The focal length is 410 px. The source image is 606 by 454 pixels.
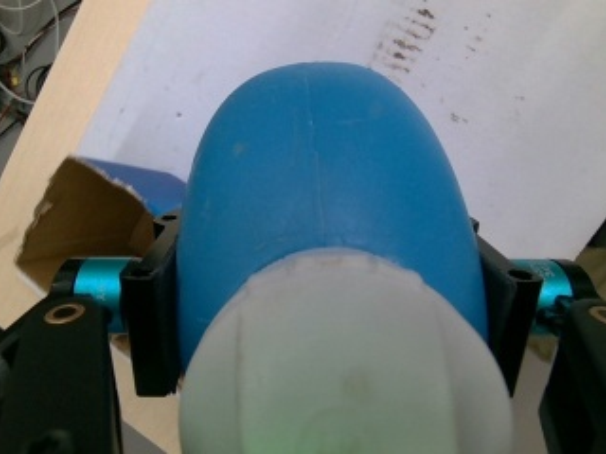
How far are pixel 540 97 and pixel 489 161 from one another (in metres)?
0.072

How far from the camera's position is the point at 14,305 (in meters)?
0.508

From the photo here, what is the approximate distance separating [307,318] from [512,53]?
1.366ft

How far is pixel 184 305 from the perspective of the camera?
91mm

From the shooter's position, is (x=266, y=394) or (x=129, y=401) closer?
(x=266, y=394)

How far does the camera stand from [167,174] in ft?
1.342

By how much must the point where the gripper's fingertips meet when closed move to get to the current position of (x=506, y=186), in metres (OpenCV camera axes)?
(0.189, -0.046, 0.286)

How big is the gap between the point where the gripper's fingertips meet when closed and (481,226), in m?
0.336

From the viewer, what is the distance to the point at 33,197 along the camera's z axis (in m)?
0.489

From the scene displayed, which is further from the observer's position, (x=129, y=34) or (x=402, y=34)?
(x=129, y=34)

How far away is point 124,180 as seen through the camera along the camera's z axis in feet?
0.956

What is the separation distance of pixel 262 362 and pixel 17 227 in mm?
565

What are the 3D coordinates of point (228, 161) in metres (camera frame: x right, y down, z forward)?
(-0.017, -0.015, 0.094)

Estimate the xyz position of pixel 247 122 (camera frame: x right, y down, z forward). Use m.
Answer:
(-0.013, -0.025, 0.097)

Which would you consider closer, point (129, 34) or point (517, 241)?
point (517, 241)

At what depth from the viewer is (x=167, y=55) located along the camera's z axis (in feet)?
1.425

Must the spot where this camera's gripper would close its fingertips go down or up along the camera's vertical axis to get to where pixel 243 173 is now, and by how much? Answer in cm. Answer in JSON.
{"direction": "up", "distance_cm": 2.0}

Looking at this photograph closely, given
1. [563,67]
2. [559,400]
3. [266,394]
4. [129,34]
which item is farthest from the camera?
[129,34]

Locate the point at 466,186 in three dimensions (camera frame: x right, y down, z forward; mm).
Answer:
(156, -39, 404)

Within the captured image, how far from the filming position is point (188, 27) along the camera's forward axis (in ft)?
1.408

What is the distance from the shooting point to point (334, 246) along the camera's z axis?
8.2 centimetres

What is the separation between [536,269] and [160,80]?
43.2 centimetres

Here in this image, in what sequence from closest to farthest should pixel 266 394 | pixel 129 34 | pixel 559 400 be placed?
1. pixel 266 394
2. pixel 559 400
3. pixel 129 34

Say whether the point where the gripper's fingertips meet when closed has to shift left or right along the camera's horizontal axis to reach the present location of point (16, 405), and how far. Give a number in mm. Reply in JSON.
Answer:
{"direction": "left", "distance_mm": 42}

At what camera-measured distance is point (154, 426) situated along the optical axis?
47.5 cm

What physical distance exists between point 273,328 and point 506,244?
1.288 feet

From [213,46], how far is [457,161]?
275mm
